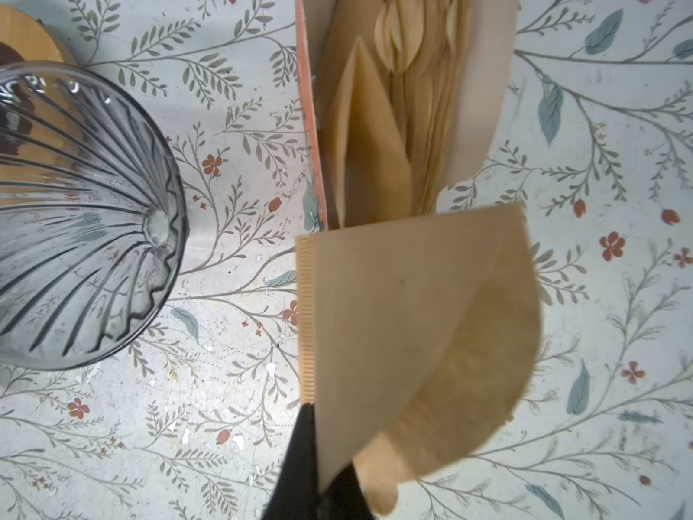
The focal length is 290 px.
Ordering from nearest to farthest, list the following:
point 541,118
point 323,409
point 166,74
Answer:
point 323,409 → point 166,74 → point 541,118

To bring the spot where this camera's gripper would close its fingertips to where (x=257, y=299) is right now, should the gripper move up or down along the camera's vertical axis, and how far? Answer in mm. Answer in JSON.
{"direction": "up", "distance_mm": 24}

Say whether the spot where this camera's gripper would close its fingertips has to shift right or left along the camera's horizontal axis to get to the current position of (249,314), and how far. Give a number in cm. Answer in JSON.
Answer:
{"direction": "left", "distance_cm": 5.6}

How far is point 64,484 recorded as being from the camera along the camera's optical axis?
0.189m

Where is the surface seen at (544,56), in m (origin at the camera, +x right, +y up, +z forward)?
(0.124, 0.121, 0.195)

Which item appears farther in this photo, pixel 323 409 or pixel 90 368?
pixel 90 368

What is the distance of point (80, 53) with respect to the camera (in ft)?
0.566

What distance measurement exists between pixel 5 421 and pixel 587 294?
0.405m

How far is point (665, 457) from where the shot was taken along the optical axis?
0.714 ft

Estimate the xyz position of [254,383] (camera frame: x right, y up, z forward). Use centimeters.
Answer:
(-6.4, -7.9, 19.5)

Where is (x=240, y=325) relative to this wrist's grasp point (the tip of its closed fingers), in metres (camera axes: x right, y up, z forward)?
(-0.063, 0.007, 0.097)

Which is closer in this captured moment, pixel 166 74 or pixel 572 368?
pixel 166 74

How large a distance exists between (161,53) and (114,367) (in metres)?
0.199

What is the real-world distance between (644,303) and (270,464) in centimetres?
26.7

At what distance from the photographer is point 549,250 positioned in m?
0.204

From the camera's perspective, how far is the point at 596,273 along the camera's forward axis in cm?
20.7

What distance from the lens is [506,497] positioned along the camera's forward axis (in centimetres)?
21.2

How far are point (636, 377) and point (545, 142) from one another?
6.18 inches

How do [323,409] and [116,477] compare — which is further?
[116,477]

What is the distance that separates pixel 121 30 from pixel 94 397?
23.2cm

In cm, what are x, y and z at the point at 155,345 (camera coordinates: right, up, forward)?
(-13.1, -5.5, 18.8)

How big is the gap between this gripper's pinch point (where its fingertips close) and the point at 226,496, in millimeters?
165

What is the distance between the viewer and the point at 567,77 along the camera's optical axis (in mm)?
197

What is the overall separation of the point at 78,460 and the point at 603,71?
426 mm

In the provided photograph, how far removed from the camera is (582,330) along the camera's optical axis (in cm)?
20.8

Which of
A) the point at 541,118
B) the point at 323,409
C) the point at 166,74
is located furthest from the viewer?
the point at 541,118

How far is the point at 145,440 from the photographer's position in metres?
0.192
